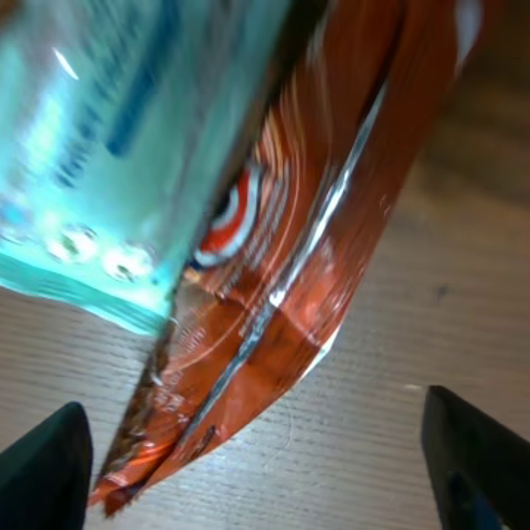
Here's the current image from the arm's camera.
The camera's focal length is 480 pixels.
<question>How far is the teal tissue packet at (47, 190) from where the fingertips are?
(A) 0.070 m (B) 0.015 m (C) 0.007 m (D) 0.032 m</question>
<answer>A</answer>
